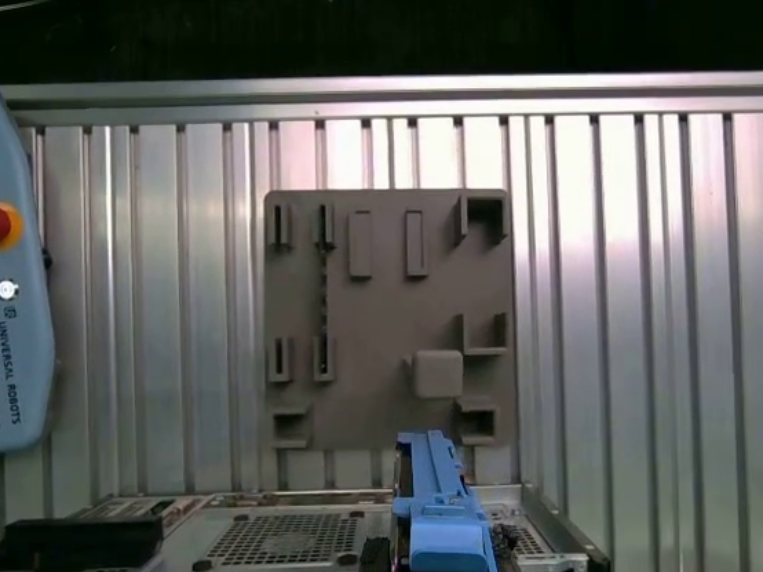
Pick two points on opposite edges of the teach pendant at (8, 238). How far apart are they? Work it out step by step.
Physical span ≈ 26.4 cm
Edges: (8, 112), (8, 451)
Apparent span = 451 − 112 = 339 px
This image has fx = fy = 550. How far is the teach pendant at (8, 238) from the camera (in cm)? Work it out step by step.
Depth = focal length × physical span / apparent span = 550 × 26.4 / 339 = 42.8 cm
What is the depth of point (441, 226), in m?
0.45
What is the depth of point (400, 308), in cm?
45.2
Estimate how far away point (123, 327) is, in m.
0.45
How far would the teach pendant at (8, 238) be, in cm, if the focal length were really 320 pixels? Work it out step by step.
Depth = focal length × physical span / apparent span = 320 × 26.4 / 339 = 24.9 cm
